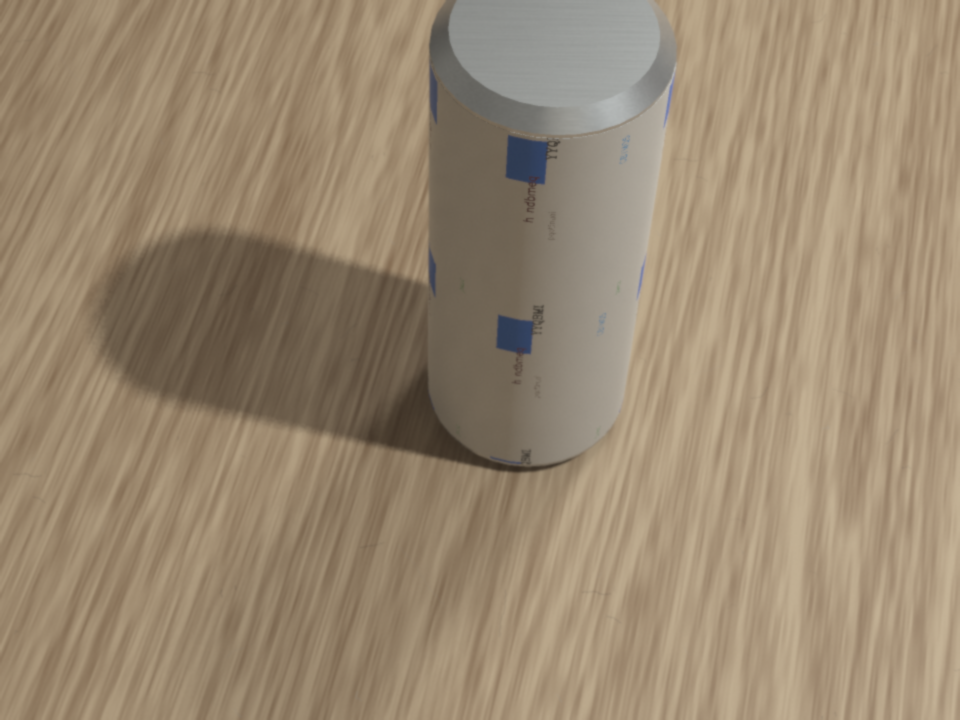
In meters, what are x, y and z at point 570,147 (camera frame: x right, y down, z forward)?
(0.019, -0.044, 0.371)

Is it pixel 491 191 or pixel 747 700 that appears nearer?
pixel 491 191

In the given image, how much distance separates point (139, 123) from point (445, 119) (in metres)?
0.188

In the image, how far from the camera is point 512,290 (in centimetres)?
41.1

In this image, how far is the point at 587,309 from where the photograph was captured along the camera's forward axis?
0.419m

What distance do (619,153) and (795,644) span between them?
0.142 metres

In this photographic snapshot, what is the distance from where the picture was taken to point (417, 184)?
53.2 cm

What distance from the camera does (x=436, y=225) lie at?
41.7 cm

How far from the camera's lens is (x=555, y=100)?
36.8 centimetres

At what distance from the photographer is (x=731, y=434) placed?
0.482 metres

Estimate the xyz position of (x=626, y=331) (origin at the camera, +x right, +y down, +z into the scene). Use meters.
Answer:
(0.036, -0.007, 0.444)

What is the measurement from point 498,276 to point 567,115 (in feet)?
0.175

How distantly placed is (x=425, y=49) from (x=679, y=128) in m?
0.085

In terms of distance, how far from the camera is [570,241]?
15.61 inches

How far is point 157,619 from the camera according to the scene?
17.54 inches

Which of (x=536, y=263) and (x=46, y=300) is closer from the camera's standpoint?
(x=536, y=263)

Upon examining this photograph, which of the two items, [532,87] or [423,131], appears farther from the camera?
[423,131]

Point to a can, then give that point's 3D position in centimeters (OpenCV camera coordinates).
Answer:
[540, 215], at (1.3, -3.1, 38.9)
